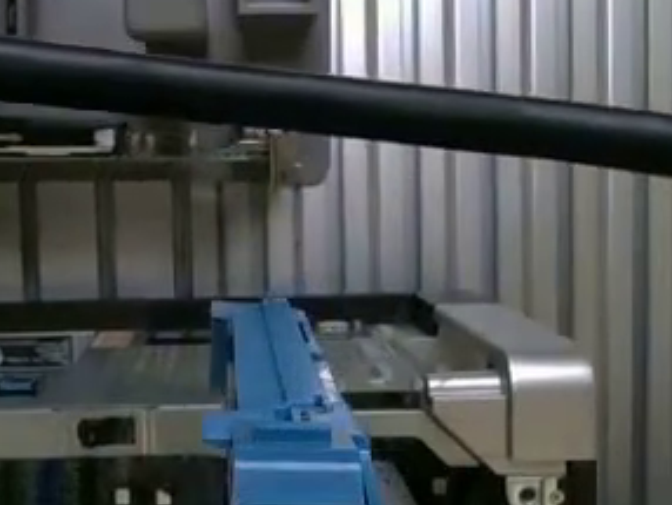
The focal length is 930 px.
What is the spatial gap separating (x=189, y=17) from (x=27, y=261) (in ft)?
0.654

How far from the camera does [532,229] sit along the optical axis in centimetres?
49.9

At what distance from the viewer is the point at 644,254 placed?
509mm

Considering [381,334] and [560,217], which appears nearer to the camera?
[381,334]

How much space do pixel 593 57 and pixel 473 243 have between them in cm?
11.4

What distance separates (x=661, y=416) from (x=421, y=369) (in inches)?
8.46

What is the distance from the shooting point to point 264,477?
0.118m

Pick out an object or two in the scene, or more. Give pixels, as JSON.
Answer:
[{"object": "black cable", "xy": [222, 97]}]

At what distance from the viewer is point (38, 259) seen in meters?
0.465

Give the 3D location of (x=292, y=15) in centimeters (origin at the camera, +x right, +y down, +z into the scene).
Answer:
(-2.1, -11.1, 42.9)

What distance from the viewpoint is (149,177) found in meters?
0.471

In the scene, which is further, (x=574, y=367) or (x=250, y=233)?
(x=250, y=233)

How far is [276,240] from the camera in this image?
48.1 centimetres

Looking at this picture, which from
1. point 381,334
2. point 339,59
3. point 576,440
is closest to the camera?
point 576,440

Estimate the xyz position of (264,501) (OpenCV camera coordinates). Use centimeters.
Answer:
(-0.9, 3.1, 11.4)

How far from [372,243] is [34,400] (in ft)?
0.719

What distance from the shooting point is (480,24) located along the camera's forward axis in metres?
0.486

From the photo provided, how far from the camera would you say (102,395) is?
0.327 metres
